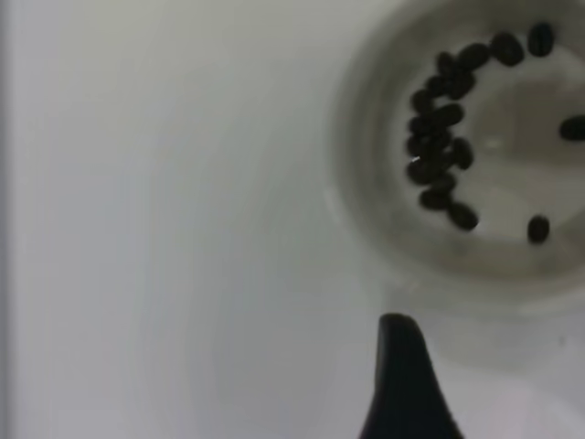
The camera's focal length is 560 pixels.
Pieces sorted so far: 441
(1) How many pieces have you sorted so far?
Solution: I have sorted 441 pieces so far.
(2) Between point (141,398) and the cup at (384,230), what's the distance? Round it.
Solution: 18 cm.
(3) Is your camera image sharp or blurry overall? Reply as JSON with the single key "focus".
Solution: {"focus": "blurry"}
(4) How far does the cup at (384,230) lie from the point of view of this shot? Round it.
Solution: 25 cm.
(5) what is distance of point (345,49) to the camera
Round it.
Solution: 25 cm.
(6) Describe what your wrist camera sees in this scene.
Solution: A round, pale container holding a number of small, dark, oval pieces sits on a whitish surface and is cut off by the right edge of the view. A dark, tapered shape, probably part of your gripper, reaches up from the bottom edge. The left side of the surface is mostly empty.
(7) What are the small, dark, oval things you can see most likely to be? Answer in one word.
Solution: Beans
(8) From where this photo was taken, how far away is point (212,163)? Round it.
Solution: 29 cm.
